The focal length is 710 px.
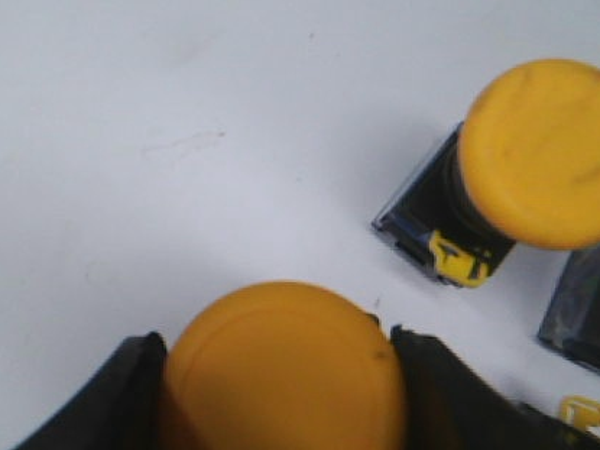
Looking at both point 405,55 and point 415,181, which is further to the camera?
point 405,55

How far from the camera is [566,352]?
0.205 metres

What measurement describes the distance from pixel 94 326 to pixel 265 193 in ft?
0.203

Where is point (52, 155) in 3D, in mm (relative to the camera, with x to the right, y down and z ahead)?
(-72, -20, 204)

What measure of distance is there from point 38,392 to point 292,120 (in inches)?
4.19

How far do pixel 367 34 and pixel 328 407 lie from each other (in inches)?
5.77

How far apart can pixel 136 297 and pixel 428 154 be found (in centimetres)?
9.6

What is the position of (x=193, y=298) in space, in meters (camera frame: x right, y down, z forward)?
(-0.031, 0.021, 0.204)

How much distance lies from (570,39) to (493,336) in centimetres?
9.8

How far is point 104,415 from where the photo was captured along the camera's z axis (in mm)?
84

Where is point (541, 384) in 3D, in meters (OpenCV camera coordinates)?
(0.071, 0.047, 0.214)

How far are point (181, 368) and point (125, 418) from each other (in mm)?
23

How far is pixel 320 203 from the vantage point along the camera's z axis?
0.213 metres

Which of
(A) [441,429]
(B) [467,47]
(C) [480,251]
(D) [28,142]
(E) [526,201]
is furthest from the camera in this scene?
(B) [467,47]

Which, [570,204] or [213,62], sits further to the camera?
[213,62]

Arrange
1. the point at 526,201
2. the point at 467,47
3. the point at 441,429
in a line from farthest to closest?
1. the point at 467,47
2. the point at 526,201
3. the point at 441,429

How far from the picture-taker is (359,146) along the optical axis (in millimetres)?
217

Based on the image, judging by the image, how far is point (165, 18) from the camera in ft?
0.707

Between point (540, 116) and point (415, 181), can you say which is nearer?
point (540, 116)

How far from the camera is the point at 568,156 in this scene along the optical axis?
0.141 metres

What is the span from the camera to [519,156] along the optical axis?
5.52 inches

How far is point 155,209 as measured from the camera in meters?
0.206

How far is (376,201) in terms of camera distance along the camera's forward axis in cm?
21.5
